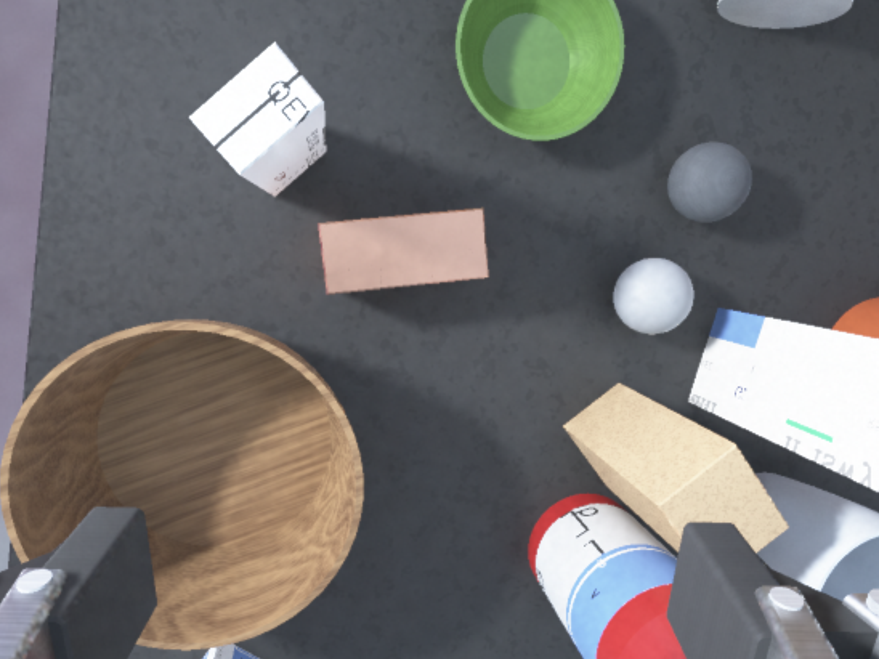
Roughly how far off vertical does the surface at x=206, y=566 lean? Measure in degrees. 12 degrees
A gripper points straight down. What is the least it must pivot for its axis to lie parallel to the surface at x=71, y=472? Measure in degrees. 11 degrees
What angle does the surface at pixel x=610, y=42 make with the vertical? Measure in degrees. 27 degrees
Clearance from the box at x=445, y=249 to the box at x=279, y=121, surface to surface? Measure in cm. 2.4 cm
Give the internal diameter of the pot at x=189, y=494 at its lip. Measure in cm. 13.8 cm
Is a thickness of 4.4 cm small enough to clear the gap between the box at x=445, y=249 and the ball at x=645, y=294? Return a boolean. true
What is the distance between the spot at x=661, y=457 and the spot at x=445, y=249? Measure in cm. 13.4 cm
